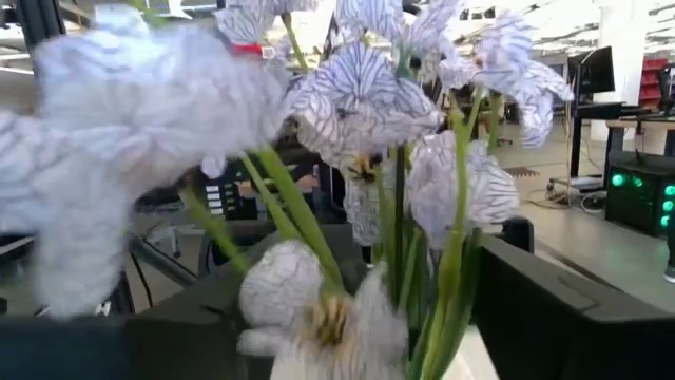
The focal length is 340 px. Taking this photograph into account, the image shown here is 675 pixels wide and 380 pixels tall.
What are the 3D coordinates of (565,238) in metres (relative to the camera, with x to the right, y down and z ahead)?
(1.737, 0.349, 2.579)

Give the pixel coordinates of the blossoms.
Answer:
[359, 95]

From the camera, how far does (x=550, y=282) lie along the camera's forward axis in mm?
71

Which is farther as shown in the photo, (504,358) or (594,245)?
(594,245)

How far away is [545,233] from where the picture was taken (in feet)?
8.871

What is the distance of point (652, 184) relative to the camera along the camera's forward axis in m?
2.427

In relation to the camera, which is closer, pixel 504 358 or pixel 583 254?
pixel 504 358

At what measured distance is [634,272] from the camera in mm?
2030

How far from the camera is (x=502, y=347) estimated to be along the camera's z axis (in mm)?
77

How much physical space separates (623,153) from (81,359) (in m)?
3.632

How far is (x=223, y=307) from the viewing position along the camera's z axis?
0.061 meters

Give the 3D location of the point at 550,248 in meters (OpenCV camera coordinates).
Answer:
(1.535, 0.407, 2.451)

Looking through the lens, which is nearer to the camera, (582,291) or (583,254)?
(582,291)

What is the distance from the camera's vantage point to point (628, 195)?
8.535ft

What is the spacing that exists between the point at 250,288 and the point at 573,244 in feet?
9.791

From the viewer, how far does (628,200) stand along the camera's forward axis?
8.535 feet
